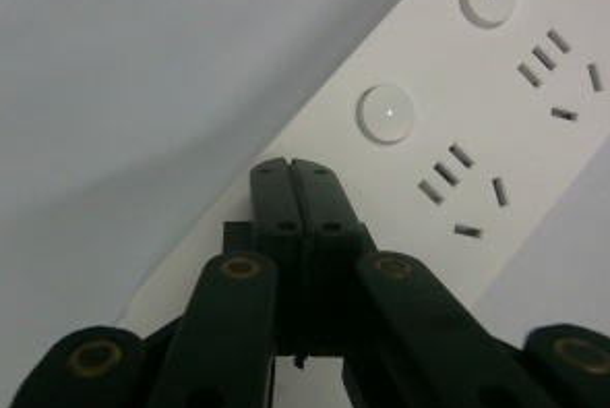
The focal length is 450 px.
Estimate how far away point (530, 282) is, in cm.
15.3
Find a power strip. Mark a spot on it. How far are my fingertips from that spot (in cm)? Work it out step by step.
Where the fingertips would meet: pixel (296, 227), depth ≈ 11.2 cm
Power strip: pixel (520, 90), depth ≈ 12.0 cm
Ahead = object depth - fingertip depth = 12.0 - 11.2 = 0.8 cm
Right of the fingertips ≈ 6.1 cm
Down from the fingertips ≈ -3.7 cm
Distance = √(ahead² + right² + down²) = √(0.8² + 6.1² + (-3.7)²) = 7.2 cm
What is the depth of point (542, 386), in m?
0.059
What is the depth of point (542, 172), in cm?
12.1
